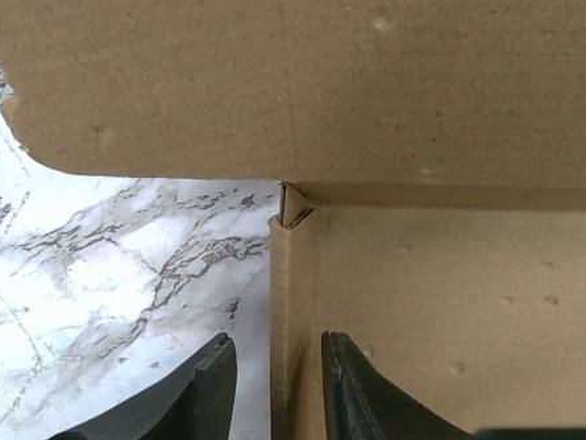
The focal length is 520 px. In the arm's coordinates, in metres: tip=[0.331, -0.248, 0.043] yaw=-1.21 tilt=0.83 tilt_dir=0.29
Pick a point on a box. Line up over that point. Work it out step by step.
Box: pixel (490, 128)
Going straight down, the gripper lands at: (278, 343)
Gap right in the picture ~ 0.036 m
Gap up in the picture ~ 0.047 m
Picture right, in the arm's axes = (cos(yaw), sin(yaw)) = (cos(-1.21), sin(-1.21)) = (0.353, -0.936)
Picture up, in the arm's axes = (-sin(yaw), cos(yaw)) = (0.936, 0.353)
Move = gap right * picture right + gap up * picture up = 0.036 * (0.353, -0.936) + 0.047 * (0.936, 0.353) = (0.057, -0.017) m
Goal = tip + move = (0.331, -0.248) + (0.057, -0.017) = (0.388, -0.265) m
Distance to move = sqrt(0.057**2 + (-0.017)**2) = 0.059 m
Lined up already (within 0.02 m)? 0.059 >= 0.02, so no
